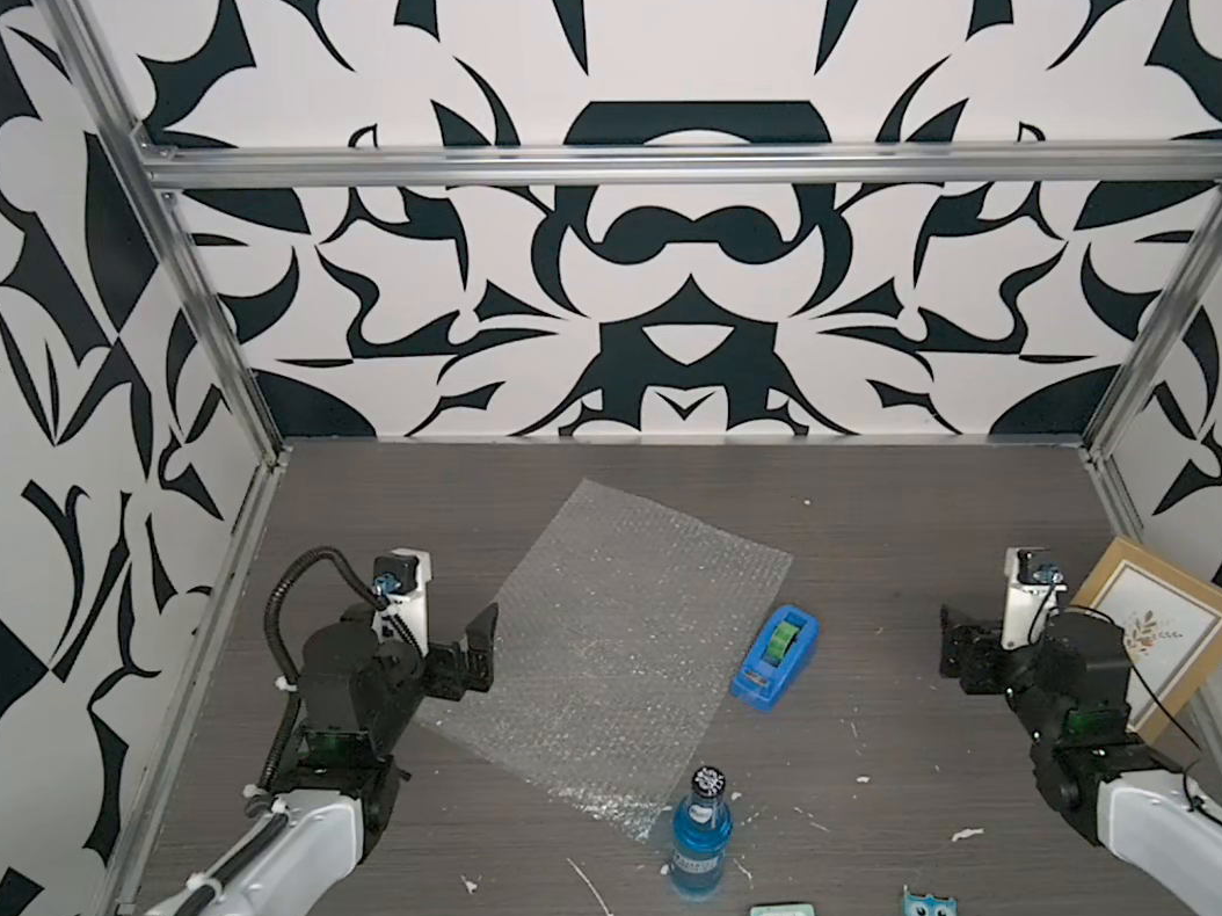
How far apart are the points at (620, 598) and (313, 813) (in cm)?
51.4
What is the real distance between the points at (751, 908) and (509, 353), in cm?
73.2
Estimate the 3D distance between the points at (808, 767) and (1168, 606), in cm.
39.8
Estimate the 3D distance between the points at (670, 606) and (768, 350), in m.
0.372
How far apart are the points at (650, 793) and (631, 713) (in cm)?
9.8
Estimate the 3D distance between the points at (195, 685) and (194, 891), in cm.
64.4
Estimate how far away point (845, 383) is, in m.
1.200
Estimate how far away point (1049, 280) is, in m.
1.080
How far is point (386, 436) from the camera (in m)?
1.268
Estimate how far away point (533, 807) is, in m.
0.903
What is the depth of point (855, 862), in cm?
87.7
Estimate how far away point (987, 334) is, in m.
1.148
